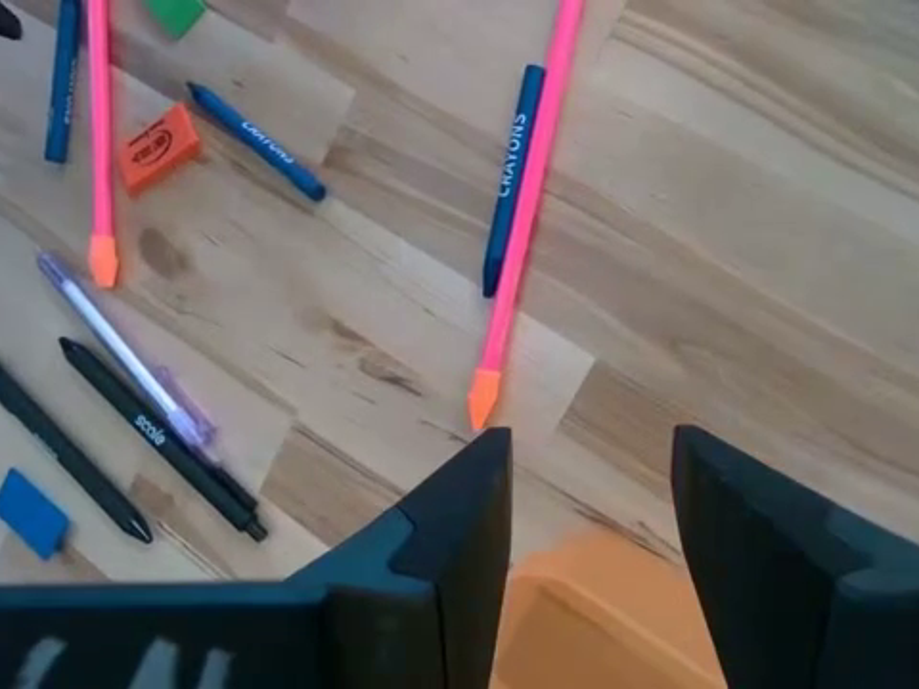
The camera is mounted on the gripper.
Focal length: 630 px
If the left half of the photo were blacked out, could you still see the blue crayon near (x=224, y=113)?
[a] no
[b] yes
a

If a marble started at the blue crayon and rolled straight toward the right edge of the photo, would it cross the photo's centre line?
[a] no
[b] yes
b

